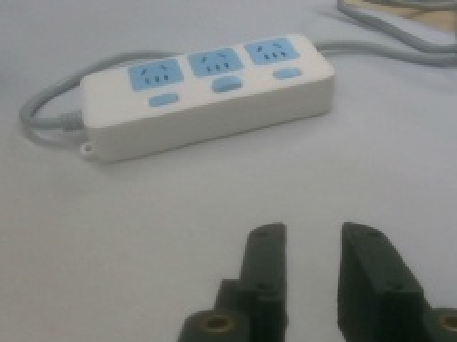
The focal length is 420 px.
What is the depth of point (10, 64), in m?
0.355
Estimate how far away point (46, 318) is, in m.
0.197
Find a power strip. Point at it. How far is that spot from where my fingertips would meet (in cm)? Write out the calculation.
Where the fingertips would meet: pixel (309, 261), depth ≈ 11.2 cm
Power strip: pixel (165, 104), depth ≈ 25.9 cm
Ahead = object depth − fingertip depth = 25.9 − 11.2 = 14.7 cm
Right of the fingertips ≈ -7.8 cm
Down from the fingertips ≈ -8.7 cm
Total distance = √(ahead² + right² + down²) = √(14.7² + (-7.8)² + (-8.7)²) = 18.8 cm
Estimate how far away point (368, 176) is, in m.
0.254
